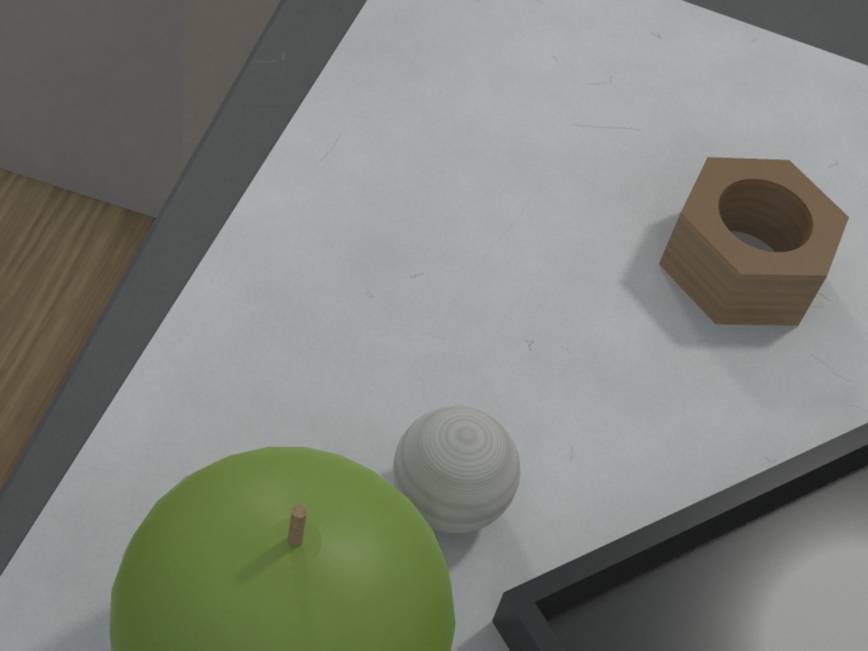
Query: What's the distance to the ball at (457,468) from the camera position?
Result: Roughly 11.5 in.
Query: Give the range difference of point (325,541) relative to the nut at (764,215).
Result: Roughly -5.2 in.
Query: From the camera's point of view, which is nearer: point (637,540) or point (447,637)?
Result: Point (447,637).
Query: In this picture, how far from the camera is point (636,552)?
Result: Roughly 11.8 in.
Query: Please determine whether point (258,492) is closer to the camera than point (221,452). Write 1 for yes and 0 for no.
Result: 1
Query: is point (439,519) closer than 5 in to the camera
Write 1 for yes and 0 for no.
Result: 0
